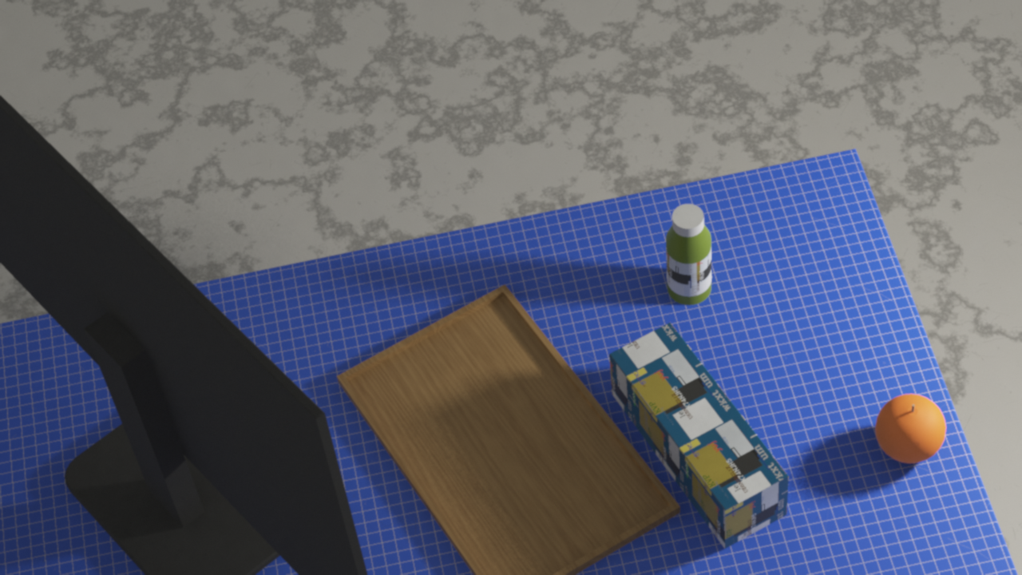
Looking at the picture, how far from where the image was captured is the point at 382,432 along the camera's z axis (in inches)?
84.14

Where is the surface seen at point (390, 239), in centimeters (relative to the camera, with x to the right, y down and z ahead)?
(-16.8, -6.6, 311.8)

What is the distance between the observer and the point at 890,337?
85.43 inches

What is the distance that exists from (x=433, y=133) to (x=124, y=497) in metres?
1.212

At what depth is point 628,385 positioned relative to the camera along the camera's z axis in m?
2.088

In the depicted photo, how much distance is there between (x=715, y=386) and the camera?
6.787ft

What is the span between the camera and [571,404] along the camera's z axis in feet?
7.051

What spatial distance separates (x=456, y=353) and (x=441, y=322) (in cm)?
3.6

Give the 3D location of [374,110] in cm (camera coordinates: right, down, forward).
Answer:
(-19.9, -25.8, 326.0)

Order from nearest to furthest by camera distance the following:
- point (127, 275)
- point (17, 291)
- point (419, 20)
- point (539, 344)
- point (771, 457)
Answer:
1. point (127, 275)
2. point (771, 457)
3. point (539, 344)
4. point (17, 291)
5. point (419, 20)

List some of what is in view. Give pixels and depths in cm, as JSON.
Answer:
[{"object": "tray", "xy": [507, 443], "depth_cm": 212.9}, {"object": "box", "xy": [699, 435], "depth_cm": 203.8}]

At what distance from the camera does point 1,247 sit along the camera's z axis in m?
2.121

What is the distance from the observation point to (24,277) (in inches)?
83.52

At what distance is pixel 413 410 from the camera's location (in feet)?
7.084

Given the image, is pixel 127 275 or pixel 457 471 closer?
pixel 127 275

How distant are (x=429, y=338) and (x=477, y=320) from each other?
5.1cm

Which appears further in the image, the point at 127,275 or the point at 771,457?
the point at 771,457

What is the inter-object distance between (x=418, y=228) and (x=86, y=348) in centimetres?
108.1
